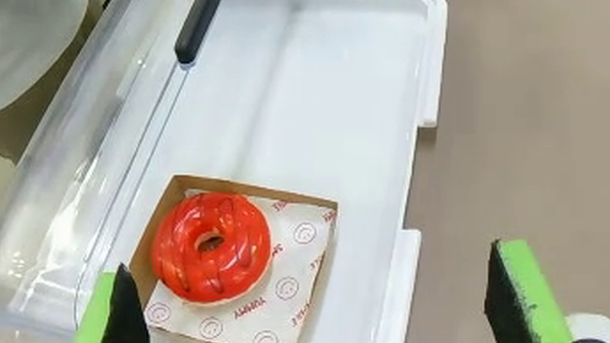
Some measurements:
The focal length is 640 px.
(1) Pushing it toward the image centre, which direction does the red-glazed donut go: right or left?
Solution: right
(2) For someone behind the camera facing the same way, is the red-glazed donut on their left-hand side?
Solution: yes
